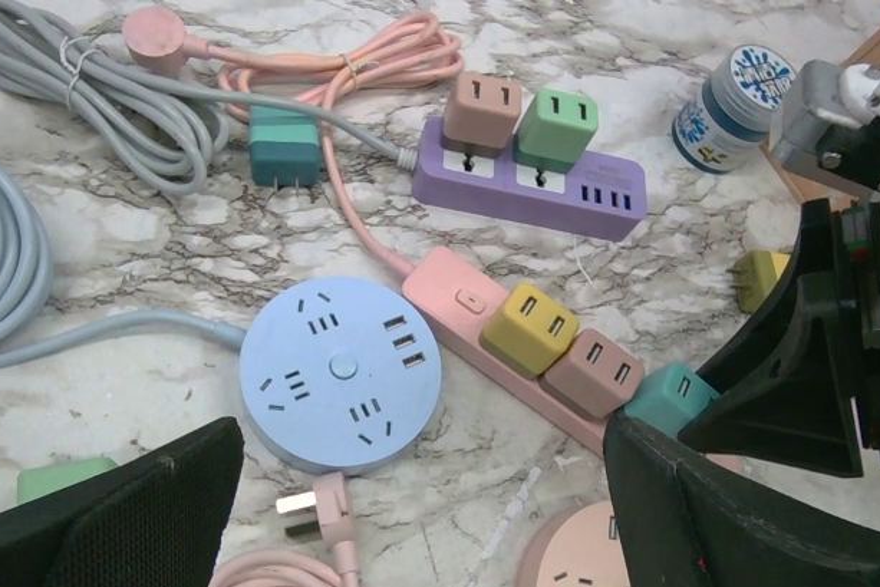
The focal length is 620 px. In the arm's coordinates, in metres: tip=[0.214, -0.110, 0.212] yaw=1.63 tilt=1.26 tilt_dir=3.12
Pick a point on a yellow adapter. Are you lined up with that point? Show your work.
Yellow adapter: pixel (530, 330)
Spot straight below the gripper: (352, 514)
Gap right in the picture ≈ 0.082 m
Gap up in the picture ≈ 0.089 m
Picture right, in the arm's axes = (cos(yaw), sin(yaw)) = (cos(1.63), sin(1.63)) = (-0.059, 0.998)
Picture up, in the arm's axes = (-sin(yaw), cos(yaw)) = (-0.998, -0.059)
Move = gap right * picture right + gap up * picture up = 0.082 * (-0.059, 0.998) + 0.089 * (-0.998, -0.059) = (-0.094, 0.077) m
Goal = tip + move = (0.214, -0.110) + (-0.094, 0.077) = (0.120, -0.033) m
Distance to move = sqrt((-0.094)^2 + 0.077^2) = 0.122 m
Lined up (within 0.02 m)? 0.122 >= 0.02, so no
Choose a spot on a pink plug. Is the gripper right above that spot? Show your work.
Pink plug: pixel (162, 46)
Spot straight below the gripper: (352, 514)
Gap right in the picture ≈ -0.126 m
Gap up in the picture ≈ 0.268 m
Picture right, in the arm's axes = (cos(yaw), sin(yaw)) = (cos(1.63), sin(1.63)) = (-0.059, 0.998)
Picture up, in the arm's axes = (-sin(yaw), cos(yaw)) = (-0.998, -0.059)
Move = gap right * picture right + gap up * picture up = -0.126 * (-0.059, 0.998) + 0.268 * (-0.998, -0.059) = (-0.260, -0.142) m
Goal = tip + move = (0.214, -0.110) + (-0.260, -0.142) = (-0.046, -0.252) m
Distance to move = sqrt((-0.260)^2 + (-0.142)^2) = 0.296 m
Lined up (within 0.02 m)? 0.296 >= 0.02, so no
